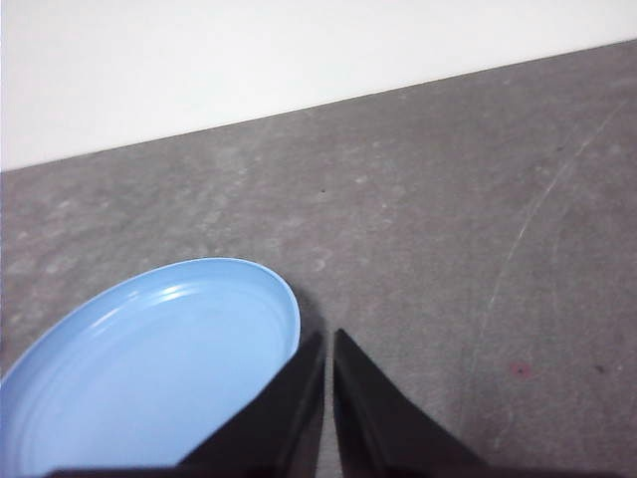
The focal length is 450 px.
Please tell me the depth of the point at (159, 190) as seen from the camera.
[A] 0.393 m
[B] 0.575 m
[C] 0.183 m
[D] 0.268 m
B
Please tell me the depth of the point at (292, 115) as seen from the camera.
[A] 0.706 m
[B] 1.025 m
A
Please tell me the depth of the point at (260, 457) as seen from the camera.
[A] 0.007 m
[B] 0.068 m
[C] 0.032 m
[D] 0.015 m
B
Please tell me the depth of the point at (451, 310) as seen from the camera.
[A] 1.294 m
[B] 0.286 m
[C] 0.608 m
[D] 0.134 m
B
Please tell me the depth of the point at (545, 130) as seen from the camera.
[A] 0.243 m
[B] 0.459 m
B
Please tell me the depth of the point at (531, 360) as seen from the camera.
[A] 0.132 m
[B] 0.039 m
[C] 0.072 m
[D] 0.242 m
D
